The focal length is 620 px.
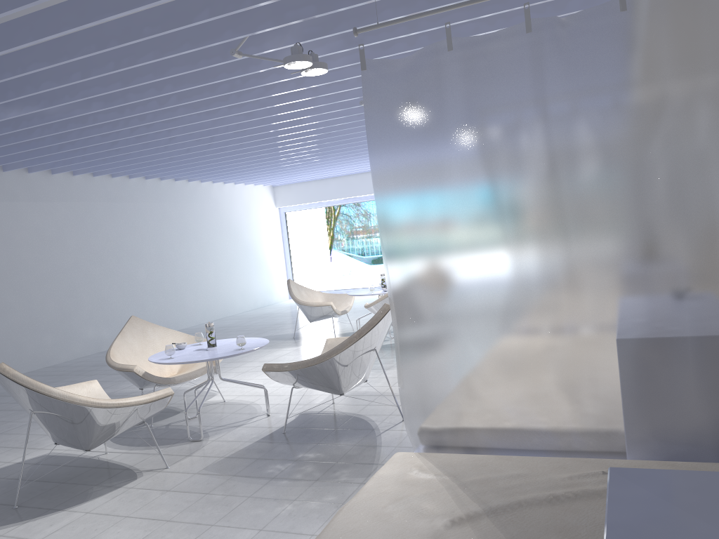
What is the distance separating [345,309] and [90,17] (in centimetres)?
502

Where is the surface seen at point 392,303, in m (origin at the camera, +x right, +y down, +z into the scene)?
(0.13, 0.13, 2.39)

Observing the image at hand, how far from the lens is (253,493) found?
3.06 meters

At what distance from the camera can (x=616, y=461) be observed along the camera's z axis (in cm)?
197

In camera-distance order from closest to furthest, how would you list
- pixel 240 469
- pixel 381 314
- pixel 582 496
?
pixel 582 496 < pixel 240 469 < pixel 381 314

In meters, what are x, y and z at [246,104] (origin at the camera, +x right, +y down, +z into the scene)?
(-1.04, -1.52, 5.73)

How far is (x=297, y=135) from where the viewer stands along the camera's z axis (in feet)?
24.6

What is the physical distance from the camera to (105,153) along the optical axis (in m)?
7.34

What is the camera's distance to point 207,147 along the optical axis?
761 centimetres

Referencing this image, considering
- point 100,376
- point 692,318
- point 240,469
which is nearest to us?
point 692,318

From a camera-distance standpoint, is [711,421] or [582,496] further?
[711,421]

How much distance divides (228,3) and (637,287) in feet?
8.25

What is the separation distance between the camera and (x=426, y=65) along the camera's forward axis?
2.25 m

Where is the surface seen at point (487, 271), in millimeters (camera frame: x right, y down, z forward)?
(459, 6, 2230)

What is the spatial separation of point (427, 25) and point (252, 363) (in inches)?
154

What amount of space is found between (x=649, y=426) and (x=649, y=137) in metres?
0.95

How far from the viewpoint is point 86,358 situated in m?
8.16

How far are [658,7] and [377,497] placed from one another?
1760mm

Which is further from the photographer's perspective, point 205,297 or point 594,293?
point 205,297

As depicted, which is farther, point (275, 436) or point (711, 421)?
point (275, 436)

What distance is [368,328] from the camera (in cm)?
382

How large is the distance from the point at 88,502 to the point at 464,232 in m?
2.40

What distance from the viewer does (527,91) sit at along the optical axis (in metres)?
2.13
